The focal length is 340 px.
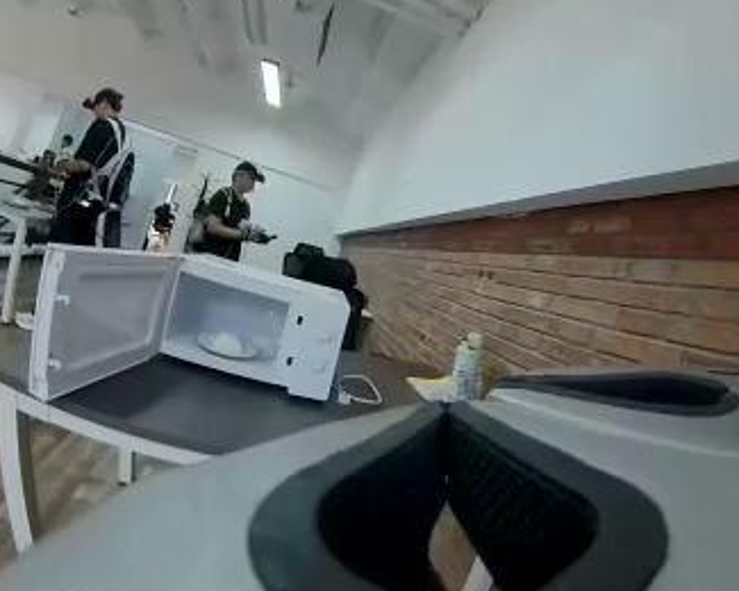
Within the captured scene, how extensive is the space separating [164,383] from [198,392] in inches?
2.95

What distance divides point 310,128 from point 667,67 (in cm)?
536.3

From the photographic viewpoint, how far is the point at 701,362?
1.536 feet

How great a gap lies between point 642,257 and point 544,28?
97.1 centimetres

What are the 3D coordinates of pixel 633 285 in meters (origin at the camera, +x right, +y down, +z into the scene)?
(0.597, -0.003, 0.649)

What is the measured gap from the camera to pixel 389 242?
8.797 ft

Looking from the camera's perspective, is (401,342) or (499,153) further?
(401,342)

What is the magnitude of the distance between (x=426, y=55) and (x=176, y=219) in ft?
13.81

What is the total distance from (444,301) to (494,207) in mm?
572

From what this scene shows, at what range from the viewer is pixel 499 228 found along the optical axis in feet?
4.10

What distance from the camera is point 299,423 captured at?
75.3cm

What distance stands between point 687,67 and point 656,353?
0.61 metres

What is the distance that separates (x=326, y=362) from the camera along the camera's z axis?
85.4 cm

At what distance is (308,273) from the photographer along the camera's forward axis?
2129 millimetres

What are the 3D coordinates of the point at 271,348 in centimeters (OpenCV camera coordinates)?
(-28.5, 15.8, 102.3)

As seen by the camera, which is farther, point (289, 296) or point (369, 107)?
point (369, 107)

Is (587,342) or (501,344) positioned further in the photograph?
(501,344)

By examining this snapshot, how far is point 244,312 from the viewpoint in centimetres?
110.8

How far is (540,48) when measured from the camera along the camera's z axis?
941 millimetres

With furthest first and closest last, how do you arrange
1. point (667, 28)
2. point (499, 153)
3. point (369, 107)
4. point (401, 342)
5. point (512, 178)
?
1. point (369, 107)
2. point (401, 342)
3. point (499, 153)
4. point (512, 178)
5. point (667, 28)

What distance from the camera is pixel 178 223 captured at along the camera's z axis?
491.4 cm

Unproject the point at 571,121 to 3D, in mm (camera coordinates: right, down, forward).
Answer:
(542, -466, 748)

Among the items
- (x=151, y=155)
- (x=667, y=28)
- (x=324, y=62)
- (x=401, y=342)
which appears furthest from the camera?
(x=151, y=155)
